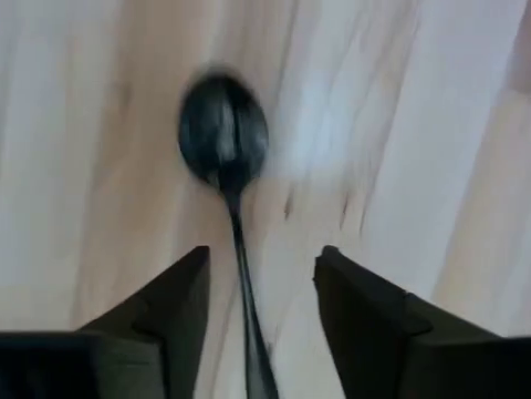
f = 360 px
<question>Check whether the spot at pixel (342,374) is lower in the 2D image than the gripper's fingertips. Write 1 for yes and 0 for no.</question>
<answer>1</answer>
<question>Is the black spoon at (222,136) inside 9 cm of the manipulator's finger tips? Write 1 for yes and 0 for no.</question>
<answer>1</answer>
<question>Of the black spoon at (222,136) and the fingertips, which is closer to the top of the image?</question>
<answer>the black spoon at (222,136)</answer>
